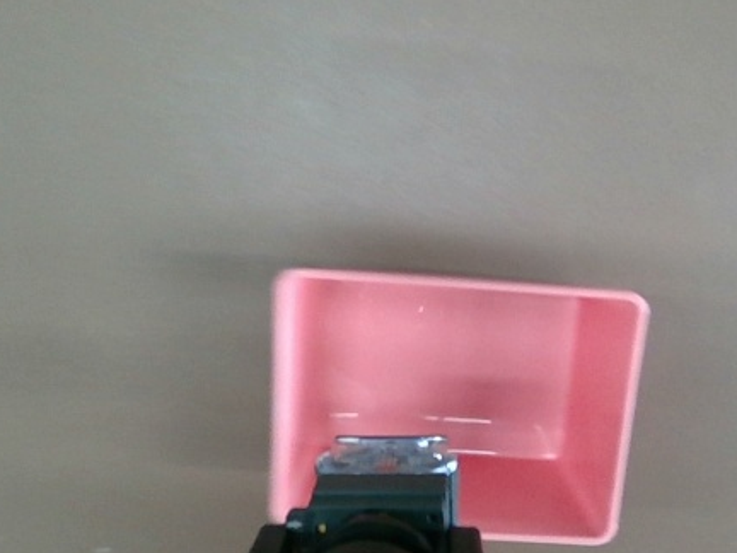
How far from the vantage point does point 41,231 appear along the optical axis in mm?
332

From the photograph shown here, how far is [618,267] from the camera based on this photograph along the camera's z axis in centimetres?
31.9

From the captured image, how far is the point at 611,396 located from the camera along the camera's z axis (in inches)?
10.80

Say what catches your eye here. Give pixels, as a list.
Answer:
- pink bin (458,287)

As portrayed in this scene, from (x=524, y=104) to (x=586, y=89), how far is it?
0.030 metres

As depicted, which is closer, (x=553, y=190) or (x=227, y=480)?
(x=553, y=190)

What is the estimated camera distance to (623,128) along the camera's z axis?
311 mm

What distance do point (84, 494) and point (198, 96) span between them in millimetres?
211

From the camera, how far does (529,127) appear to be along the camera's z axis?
1.027 ft

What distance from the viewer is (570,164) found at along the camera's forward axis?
1.030 feet

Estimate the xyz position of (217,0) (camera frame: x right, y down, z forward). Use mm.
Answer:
(-68, -124, 314)

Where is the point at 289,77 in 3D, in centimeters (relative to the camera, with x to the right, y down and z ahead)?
(-3.6, -9.1, 31.6)

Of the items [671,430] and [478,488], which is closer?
[478,488]

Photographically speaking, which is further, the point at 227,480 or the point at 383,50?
the point at 227,480

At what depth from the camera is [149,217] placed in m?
0.328

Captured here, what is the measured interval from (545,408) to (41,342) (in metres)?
0.256

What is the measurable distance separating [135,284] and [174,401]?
62mm

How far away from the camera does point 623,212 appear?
0.315 m
